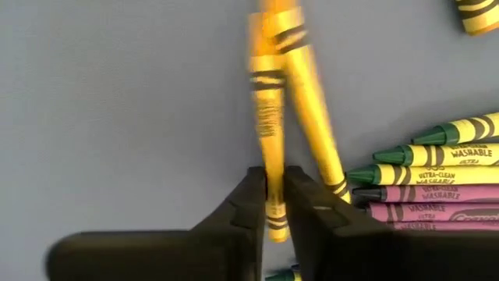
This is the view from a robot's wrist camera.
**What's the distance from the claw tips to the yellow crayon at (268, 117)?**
around 3.7 cm

